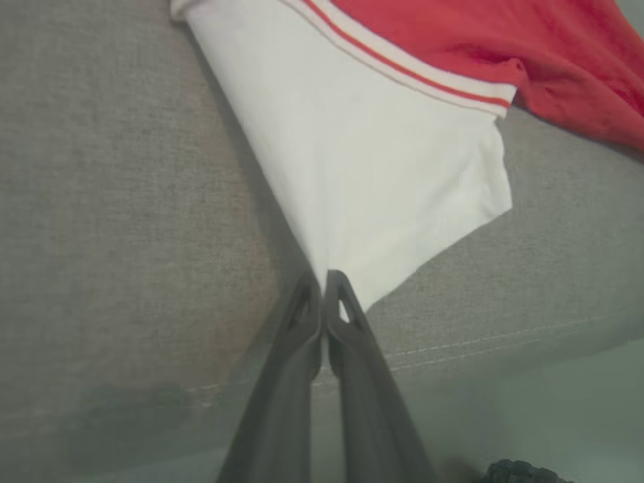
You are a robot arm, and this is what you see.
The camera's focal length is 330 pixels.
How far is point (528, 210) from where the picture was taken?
Approx. 17.8 centimeters
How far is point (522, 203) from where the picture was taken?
Approx. 17.7 centimeters
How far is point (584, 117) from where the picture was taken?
Approx. 19.9 centimeters
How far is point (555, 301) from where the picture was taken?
Approx. 18.1 centimeters
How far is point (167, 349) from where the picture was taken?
Approx. 10.0 centimeters
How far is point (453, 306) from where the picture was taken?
Approx. 15.0 centimeters
